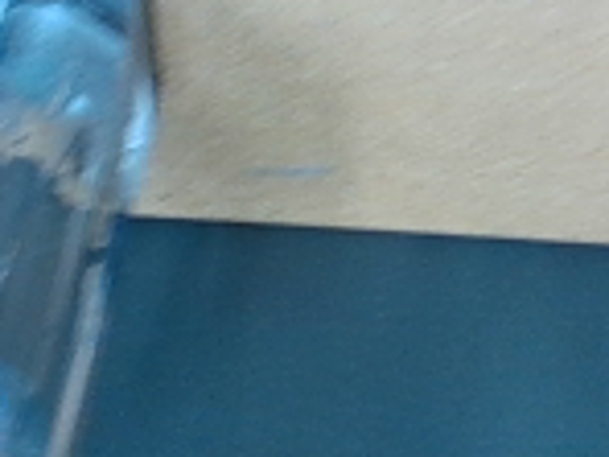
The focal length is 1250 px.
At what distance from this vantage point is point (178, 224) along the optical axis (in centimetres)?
68.6

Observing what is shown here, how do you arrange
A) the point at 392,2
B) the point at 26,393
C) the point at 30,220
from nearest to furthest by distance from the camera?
the point at 26,393, the point at 30,220, the point at 392,2

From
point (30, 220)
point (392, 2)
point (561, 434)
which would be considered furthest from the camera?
point (561, 434)

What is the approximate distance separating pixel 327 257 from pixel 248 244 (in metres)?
0.043

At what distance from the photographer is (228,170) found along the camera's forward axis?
0.650 m

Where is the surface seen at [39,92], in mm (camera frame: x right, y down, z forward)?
(-103, -53, 485)

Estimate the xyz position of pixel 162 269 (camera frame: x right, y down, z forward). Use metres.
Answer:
(-0.076, 0.022, 0.671)

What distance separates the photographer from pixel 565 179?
633 mm

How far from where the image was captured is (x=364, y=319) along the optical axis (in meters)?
0.652

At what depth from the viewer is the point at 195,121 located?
24.45 inches

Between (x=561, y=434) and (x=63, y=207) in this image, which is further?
(x=561, y=434)

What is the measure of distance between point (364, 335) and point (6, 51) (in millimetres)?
247

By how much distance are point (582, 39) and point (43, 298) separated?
0.267 m

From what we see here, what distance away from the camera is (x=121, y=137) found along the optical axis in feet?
1.686

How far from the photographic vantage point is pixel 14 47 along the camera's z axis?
19.44 inches

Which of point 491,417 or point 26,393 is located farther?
point 491,417

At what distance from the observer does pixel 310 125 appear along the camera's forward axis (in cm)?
61.7

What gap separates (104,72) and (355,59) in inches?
5.13

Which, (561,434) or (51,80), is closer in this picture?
(51,80)

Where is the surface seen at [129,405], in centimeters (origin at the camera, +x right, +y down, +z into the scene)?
(-8.6, 8.7, 62.3)

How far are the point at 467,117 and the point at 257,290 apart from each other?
147 mm

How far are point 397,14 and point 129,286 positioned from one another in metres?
0.215

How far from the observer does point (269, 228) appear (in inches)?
26.91
